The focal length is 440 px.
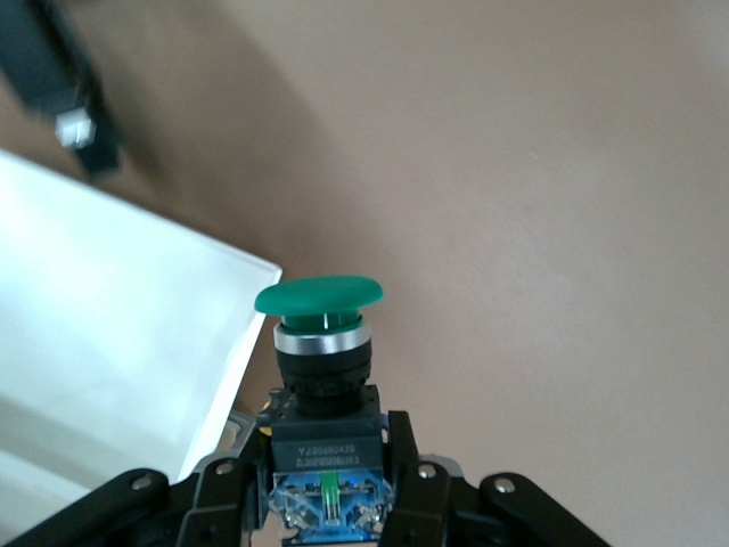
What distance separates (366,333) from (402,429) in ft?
0.111

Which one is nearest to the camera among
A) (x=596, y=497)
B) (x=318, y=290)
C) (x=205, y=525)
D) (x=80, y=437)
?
(x=205, y=525)

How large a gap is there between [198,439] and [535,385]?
274 millimetres

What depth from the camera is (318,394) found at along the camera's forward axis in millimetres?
128

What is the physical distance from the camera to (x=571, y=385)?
0.372 meters

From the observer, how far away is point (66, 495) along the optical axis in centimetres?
34.8

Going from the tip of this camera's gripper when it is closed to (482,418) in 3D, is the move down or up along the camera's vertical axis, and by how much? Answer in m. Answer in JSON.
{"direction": "down", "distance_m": 0.065}

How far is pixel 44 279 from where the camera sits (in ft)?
1.090

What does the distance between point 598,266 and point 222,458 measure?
13.21 inches

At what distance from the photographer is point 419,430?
390 millimetres

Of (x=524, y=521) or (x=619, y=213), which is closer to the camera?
(x=524, y=521)

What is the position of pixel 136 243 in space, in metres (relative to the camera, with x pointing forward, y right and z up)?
(0.323, -0.170, 0.024)

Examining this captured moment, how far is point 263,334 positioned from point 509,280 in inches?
8.59

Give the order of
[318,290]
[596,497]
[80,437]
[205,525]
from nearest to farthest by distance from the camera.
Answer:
[205,525]
[318,290]
[80,437]
[596,497]

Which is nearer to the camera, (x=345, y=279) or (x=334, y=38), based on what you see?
(x=345, y=279)

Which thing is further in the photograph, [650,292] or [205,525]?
[650,292]

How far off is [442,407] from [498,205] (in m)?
0.179

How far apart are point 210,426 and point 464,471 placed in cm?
22.2

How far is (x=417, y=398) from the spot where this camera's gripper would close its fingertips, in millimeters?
235

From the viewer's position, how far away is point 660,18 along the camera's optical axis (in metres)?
0.334

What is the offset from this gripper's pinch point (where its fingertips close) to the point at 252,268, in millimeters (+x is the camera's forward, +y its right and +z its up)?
(149, -71, 65)

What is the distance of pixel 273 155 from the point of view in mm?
376

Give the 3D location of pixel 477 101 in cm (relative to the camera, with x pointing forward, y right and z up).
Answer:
(35.5, 8.9, 14.0)

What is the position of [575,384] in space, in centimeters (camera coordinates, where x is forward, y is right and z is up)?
(37.1, 17.7, -9.3)

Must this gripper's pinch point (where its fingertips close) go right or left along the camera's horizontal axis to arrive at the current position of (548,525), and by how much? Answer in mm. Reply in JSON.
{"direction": "right", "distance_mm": 50}

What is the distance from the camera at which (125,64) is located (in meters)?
0.381

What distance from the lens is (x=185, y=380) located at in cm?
32.7
